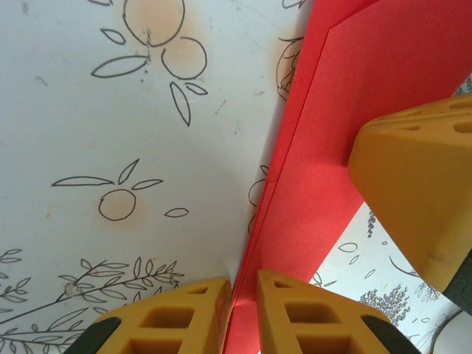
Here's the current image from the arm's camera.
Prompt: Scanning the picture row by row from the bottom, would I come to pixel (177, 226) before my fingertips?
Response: No.

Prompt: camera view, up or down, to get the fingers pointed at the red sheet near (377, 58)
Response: Up, in its own frame.

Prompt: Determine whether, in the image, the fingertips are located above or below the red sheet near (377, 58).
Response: The fingertips appear below the red sheet near (377, 58) in the image.

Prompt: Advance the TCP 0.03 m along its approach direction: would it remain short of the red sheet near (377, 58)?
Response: no

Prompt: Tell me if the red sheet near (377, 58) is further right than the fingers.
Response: yes

